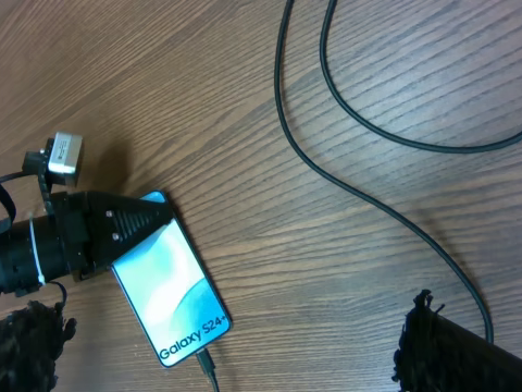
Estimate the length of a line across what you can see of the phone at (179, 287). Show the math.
Physical size ≈ 8.0 cm
Endpoints: (135, 310), (205, 274)
Apparent size = √((205 − 135)² + (310 − 274)²) = 79 px
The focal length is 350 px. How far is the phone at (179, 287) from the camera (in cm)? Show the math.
Depth = focal length × physical size ÷ apparent size = 350 × 8.0 ÷ 79 = 35.4 cm
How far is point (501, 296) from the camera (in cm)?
25.2
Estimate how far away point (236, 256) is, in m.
0.34
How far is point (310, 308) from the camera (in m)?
0.32
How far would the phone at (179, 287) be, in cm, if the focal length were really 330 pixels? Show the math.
Depth = focal length × physical size ÷ apparent size = 330 × 8.0 ÷ 79 = 33.4 cm
